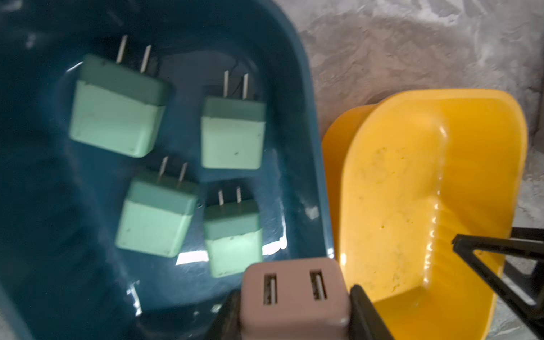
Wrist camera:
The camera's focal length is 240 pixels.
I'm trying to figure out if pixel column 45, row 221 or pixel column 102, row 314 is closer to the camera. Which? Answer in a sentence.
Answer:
Depth-wise, of pixel column 45, row 221 and pixel column 102, row 314, the nearer is pixel column 45, row 221.
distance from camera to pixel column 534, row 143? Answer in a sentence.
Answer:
Judging by eye, pixel column 534, row 143 is 24.8cm from the camera.
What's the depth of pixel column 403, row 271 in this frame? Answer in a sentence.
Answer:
Pixel column 403, row 271 lies at roughly 25.7cm from the camera.
